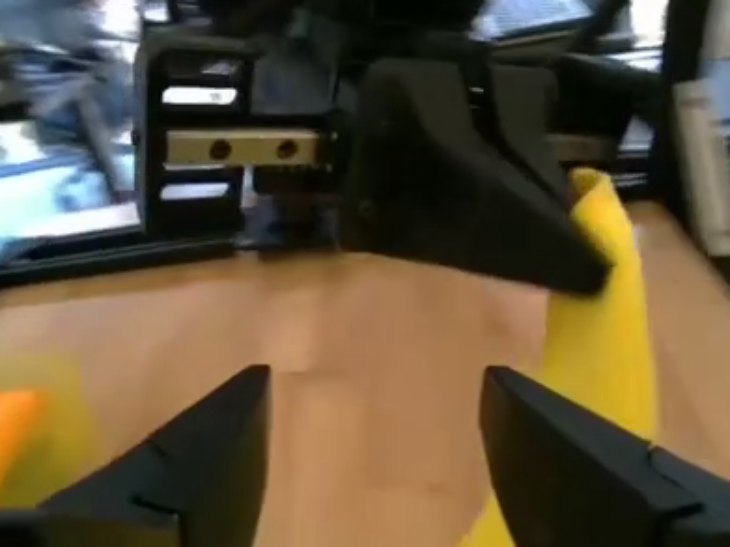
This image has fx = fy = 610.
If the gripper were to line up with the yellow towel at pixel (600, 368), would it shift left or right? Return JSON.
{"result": "right"}

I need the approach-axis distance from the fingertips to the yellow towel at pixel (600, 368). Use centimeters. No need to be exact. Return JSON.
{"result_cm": 3}

